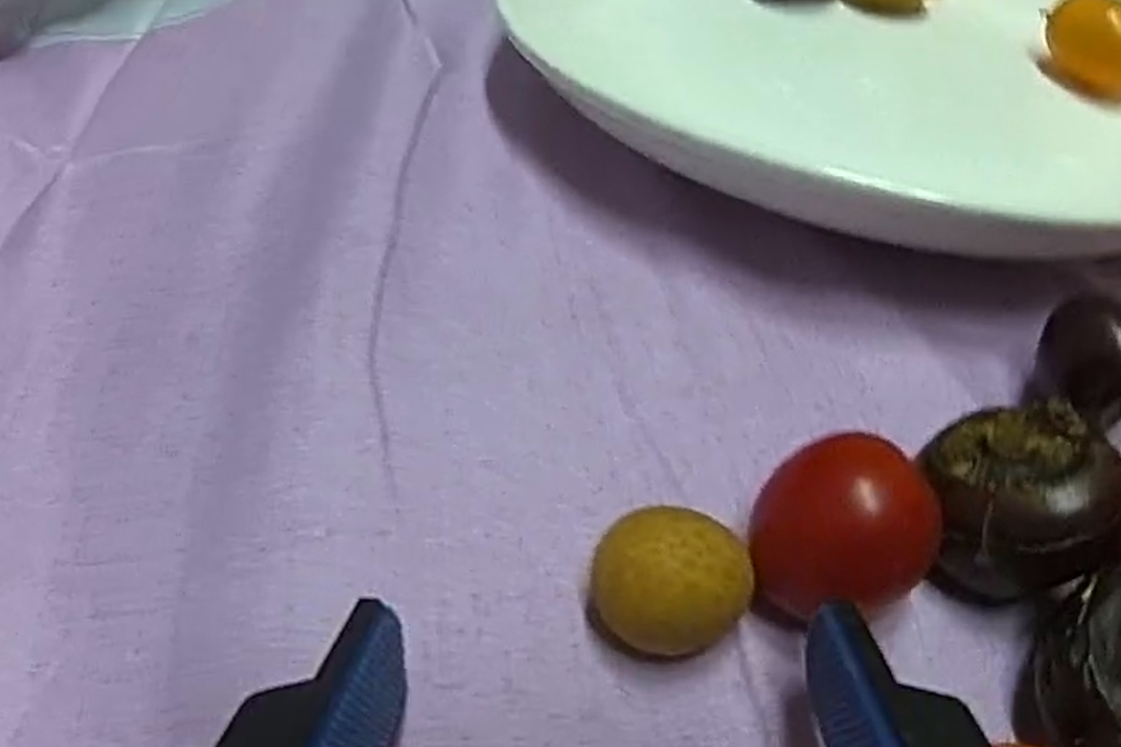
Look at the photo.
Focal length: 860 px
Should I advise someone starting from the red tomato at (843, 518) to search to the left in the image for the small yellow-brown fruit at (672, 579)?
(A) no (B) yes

(B)

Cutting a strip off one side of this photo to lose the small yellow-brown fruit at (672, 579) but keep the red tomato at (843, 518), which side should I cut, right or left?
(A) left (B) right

(A)

